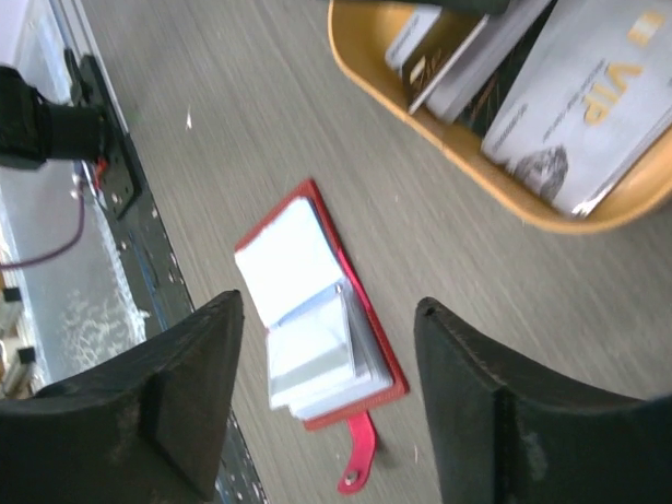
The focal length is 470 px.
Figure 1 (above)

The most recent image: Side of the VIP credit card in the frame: right.
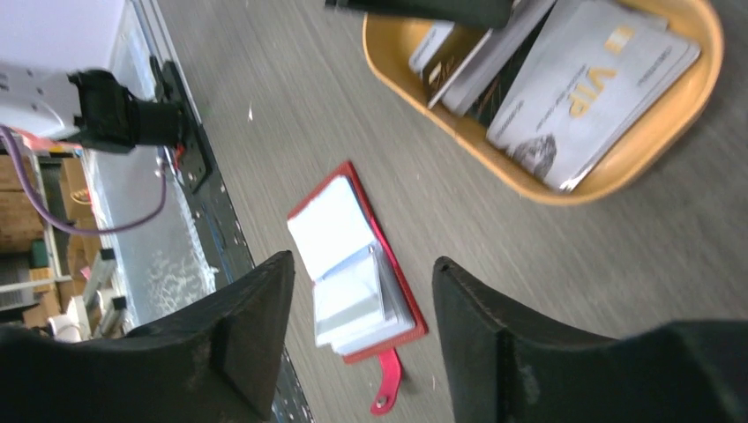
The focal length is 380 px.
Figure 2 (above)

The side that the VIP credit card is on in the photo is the right.
